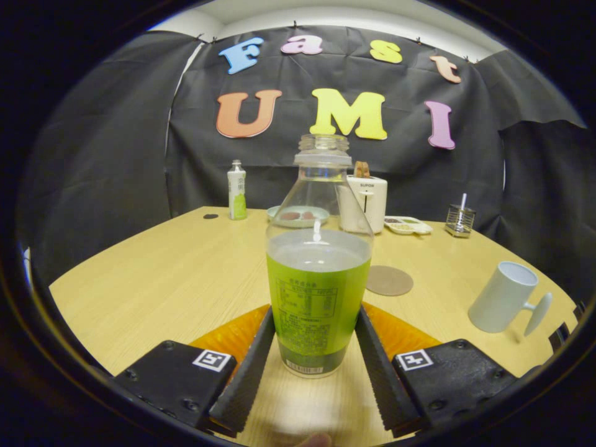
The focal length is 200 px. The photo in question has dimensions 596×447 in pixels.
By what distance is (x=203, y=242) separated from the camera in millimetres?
421

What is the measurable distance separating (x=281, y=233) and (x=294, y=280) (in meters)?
0.024

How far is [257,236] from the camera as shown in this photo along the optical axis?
1.554 ft

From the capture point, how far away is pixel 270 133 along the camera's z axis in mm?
771

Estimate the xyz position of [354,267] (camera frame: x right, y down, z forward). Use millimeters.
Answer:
(23, 21, 80)

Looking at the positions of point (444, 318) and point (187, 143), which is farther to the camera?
point (187, 143)

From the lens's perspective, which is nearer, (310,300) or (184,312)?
(310,300)

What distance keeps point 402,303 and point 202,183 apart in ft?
2.970

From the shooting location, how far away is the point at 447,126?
0.645 m

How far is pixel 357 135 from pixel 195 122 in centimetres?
73.9

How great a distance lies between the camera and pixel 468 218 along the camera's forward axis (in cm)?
45.7

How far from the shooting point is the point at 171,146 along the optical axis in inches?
28.62

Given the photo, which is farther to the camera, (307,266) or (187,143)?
(187,143)

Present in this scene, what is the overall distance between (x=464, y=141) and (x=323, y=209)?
3.583ft

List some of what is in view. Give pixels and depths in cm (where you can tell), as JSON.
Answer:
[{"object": "small tray", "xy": [408, 225], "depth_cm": 52.8}, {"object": "wooden table", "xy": [163, 285], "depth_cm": 23.8}, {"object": "white toaster", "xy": [363, 202]}, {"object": "clear plastic bottle", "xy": [317, 292]}, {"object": "small white-and-green bottle", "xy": [236, 189], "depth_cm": 57.8}, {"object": "white cup", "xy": [501, 298]}]

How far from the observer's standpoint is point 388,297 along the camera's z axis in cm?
23.3

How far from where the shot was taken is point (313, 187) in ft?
0.286

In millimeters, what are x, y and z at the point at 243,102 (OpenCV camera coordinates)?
(-271, -639, 729)
